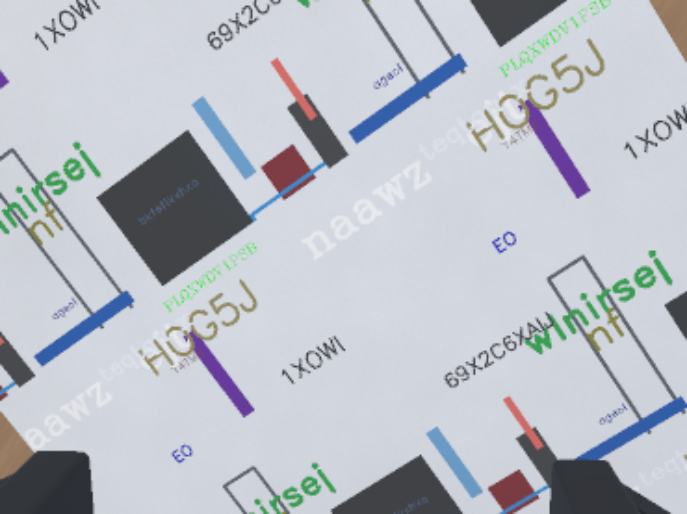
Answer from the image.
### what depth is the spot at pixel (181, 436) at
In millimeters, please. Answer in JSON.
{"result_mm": 228}

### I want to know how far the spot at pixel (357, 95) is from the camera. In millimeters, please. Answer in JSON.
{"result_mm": 207}

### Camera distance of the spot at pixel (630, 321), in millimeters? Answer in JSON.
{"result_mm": 210}

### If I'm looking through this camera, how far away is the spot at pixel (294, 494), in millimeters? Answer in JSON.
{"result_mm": 227}

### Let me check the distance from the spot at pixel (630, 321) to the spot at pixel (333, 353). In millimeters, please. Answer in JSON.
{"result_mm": 82}

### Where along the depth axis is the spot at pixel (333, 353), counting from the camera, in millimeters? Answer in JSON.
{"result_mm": 219}

